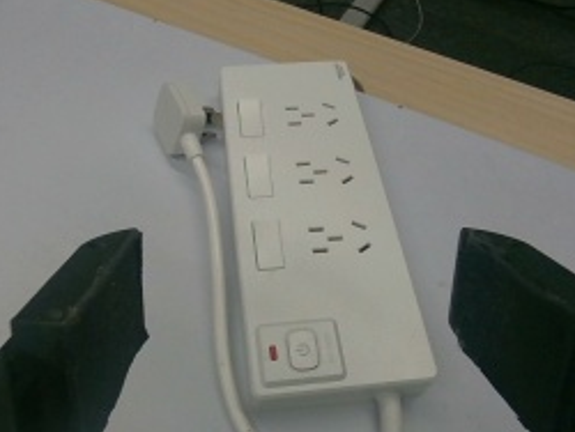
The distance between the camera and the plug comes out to 29.2 cm.
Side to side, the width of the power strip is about 8.3 cm.
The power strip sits 23.3 cm from the camera.
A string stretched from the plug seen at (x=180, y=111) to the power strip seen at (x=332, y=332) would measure 15.3 cm.
